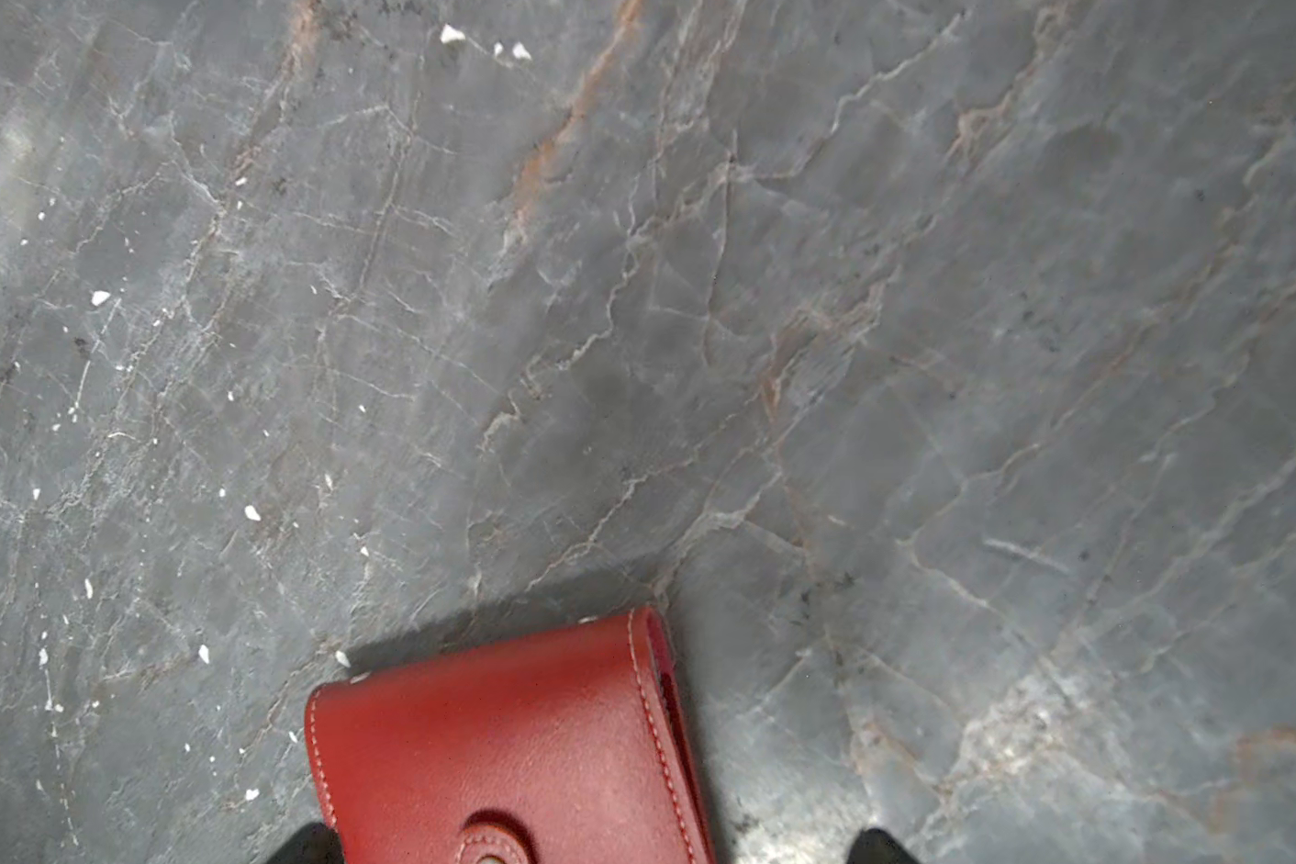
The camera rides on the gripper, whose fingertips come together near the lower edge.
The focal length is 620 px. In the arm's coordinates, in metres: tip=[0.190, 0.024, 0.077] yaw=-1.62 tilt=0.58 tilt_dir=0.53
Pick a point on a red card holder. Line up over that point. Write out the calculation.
Red card holder: pixel (508, 791)
Where the gripper would land: (667, 734)
Error right in the picture ≈ -0.041 m
Error up in the picture ≈ -0.018 m
Picture right, in the arm's axes = (cos(yaw), sin(yaw)) = (cos(-1.62), sin(-1.62)) = (-0.049, -0.999)
Picture up, in the arm's axes = (-sin(yaw), cos(yaw)) = (0.999, -0.049)
Move = error right × picture right + error up × picture up = -0.041 × (-0.049, -0.999) + (-0.018) × (0.999, -0.049) = (-0.016, 0.042) m
Goal = tip + move = (0.190, 0.024) + (-0.016, 0.042) = (0.174, 0.066) m
Distance to move = √((-0.016)² + 0.042²) = 0.045 m
Lined up before moving (within 0.02 m)? 0.045 ≥ 0.02, so no
